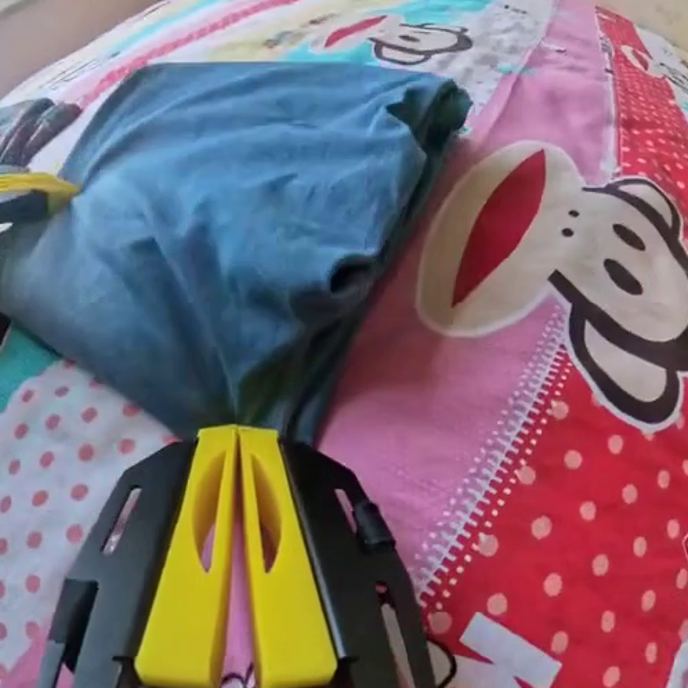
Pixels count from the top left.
Let me know the depth of the spot at (33, 315). Use inches. A rough figure will do. Don't use digits.
=> Seven inches.
The spot at (457, 466) nearer to the lens than the spot at (154, 600)? True or false?
=> False.
camera to the spot at (482, 283) distance pls
Use inches. A rough figure will do. Don't use digits.
=> Eight inches.
please estimate depth for the spot at (520, 348)
Use inches. A rough figure will do. Don't use digits.
=> Seven inches.
The spot at (480, 380) or the spot at (339, 633), which one's closer?
=> The spot at (339, 633).
